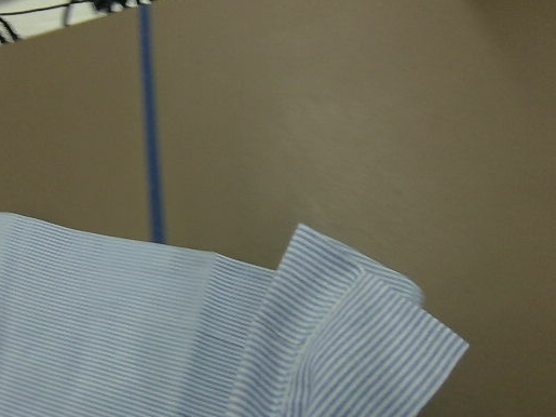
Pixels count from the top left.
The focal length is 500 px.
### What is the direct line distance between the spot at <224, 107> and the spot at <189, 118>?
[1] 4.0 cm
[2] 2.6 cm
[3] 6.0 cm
2

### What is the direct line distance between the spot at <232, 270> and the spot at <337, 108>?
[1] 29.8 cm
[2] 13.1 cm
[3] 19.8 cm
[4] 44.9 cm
2

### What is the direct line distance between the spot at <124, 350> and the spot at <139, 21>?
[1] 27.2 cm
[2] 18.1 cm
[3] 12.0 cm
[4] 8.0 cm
1

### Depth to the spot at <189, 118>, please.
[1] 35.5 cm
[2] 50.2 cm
1

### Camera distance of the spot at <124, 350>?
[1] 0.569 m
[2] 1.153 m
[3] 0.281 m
3

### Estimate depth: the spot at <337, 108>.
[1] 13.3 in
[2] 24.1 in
1

